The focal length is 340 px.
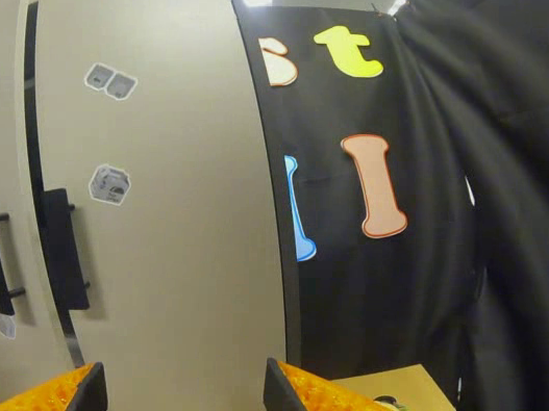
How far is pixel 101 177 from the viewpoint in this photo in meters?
0.29

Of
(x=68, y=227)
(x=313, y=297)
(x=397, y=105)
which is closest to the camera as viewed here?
(x=68, y=227)

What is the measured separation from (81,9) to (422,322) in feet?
3.64

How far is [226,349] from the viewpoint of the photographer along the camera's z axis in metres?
0.32

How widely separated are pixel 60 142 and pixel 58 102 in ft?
0.17

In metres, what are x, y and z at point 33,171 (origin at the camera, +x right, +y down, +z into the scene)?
(-0.250, -0.047, 0.281)

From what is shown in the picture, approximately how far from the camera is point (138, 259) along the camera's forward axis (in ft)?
0.98

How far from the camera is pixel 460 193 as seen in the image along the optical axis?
912 mm

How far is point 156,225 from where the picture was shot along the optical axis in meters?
0.30

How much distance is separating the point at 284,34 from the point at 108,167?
0.92 m

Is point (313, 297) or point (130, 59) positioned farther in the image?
point (313, 297)

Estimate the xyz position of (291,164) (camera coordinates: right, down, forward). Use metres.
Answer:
(0.046, -0.117, 0.843)

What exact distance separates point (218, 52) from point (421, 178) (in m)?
0.80

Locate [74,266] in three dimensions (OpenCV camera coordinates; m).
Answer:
(-0.194, 0.068, 0.276)

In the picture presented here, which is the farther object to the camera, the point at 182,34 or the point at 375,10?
the point at 375,10

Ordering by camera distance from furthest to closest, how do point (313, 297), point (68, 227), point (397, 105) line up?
1. point (397, 105)
2. point (313, 297)
3. point (68, 227)

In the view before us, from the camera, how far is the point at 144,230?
11.77 inches

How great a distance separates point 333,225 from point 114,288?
63.0 centimetres

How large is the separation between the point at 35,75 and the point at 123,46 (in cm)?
11.3

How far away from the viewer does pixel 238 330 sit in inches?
12.71

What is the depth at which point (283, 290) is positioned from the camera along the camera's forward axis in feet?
1.08

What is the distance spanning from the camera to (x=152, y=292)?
0.30 metres
